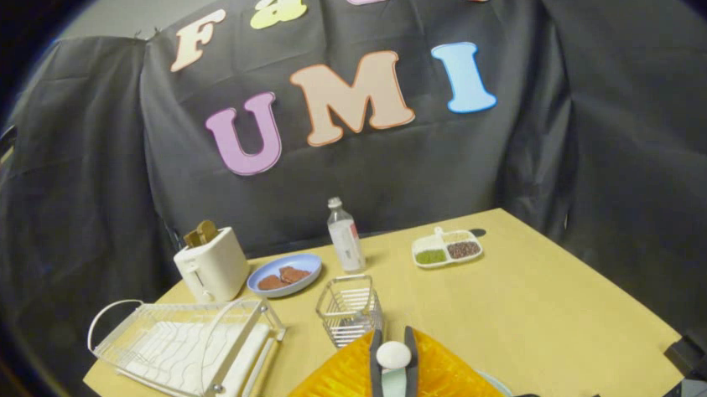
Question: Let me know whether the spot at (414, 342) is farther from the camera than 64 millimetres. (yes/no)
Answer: yes

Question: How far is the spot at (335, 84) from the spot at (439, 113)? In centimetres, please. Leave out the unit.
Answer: 35.3

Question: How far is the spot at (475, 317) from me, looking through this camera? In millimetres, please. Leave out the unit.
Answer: 366

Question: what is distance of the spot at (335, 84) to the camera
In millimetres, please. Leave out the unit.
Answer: 837

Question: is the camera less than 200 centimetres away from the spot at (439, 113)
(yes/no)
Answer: yes

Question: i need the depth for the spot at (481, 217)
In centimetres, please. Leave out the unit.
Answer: 78.0

